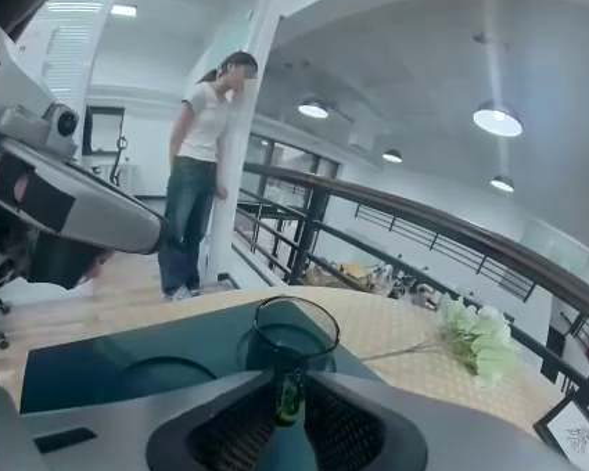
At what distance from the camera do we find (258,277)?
1554 millimetres

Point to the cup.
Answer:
(297, 330)

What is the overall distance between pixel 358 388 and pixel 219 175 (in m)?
1.522

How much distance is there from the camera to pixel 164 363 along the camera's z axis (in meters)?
0.108

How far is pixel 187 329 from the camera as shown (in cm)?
14.4

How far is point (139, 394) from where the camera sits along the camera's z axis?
8.2cm

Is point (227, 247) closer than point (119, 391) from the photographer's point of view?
No

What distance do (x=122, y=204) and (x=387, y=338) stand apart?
0.358m

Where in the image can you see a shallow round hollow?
(147,373)

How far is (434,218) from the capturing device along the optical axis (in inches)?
23.94

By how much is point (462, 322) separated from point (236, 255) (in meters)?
1.702

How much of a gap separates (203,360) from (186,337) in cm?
2.7

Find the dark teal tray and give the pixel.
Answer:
(112, 351)

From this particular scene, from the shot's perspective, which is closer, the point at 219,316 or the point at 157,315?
the point at 219,316

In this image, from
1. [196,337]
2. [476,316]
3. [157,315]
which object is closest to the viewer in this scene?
[196,337]

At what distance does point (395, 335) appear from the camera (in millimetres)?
299

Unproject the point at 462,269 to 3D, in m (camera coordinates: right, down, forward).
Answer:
(3.738, 0.635, 3.829)

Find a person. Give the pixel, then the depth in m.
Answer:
(201, 169), 1.325 m

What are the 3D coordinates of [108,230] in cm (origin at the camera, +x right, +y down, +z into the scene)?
(-8.8, -0.5, 8.0)

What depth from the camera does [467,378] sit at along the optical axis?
8.58 inches

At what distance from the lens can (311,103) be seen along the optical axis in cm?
312.6
